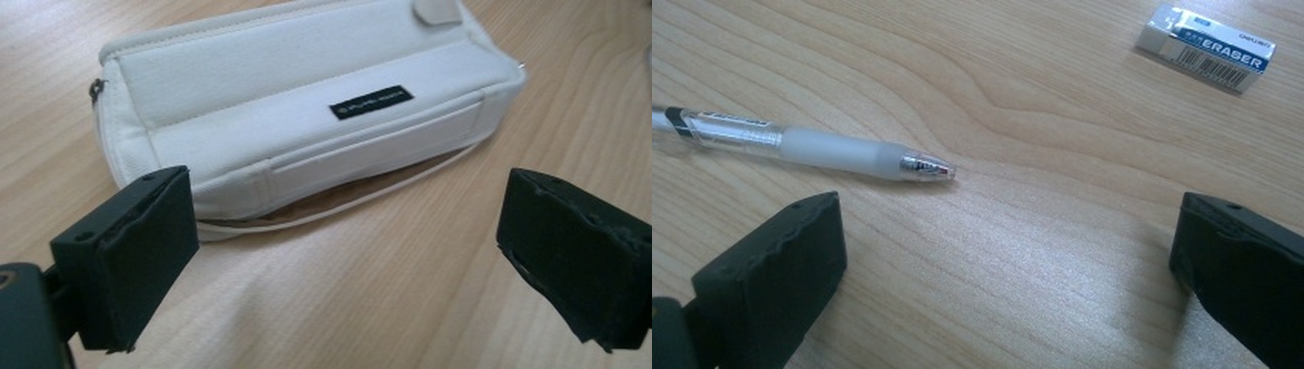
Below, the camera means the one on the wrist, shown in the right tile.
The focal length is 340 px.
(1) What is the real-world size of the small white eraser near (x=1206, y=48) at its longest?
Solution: 0.042 m
